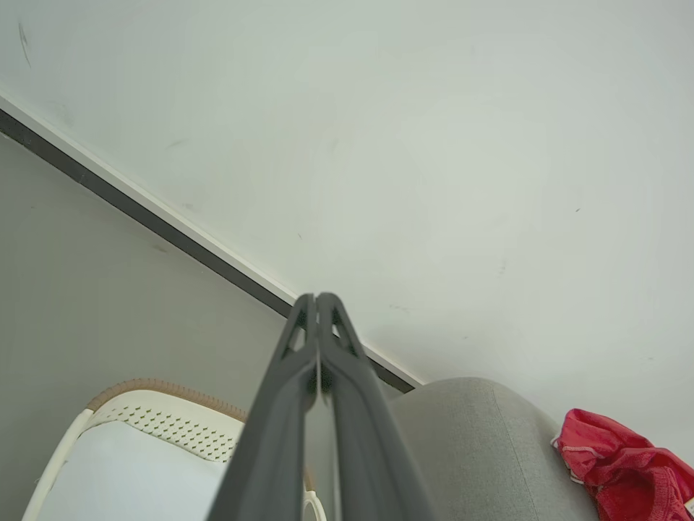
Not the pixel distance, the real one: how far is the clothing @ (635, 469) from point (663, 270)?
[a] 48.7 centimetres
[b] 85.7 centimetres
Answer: [a]
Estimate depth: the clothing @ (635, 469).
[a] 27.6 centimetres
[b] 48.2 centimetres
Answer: [b]
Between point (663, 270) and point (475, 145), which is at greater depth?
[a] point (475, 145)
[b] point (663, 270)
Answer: [b]
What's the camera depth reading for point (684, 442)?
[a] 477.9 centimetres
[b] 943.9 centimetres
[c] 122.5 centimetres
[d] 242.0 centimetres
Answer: [c]
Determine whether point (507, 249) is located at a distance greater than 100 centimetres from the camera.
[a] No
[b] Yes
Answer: [a]
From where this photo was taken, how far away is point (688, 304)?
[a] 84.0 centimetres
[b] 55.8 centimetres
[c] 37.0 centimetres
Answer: [a]
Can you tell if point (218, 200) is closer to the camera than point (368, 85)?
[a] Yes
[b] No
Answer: [b]
